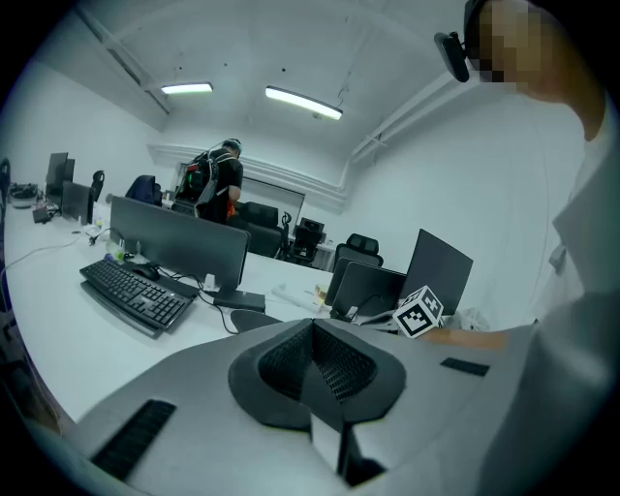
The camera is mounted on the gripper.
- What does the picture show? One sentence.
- A wide-angle view from a gripper over a white office desk with monitors and a keyboard, with one person close by on the right and another standing in the background.
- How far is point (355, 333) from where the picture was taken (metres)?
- 0.08 m.
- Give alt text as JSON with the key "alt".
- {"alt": "Gripper's view of a white-walled office with desks, monitors, a black keyboard, a cube with black and white markers, and two people"}
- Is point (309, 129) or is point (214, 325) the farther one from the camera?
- Point (309, 129).
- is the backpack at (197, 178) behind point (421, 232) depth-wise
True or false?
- True.
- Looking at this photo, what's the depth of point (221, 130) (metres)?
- 2.52 m.
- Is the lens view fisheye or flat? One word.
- Fisheye
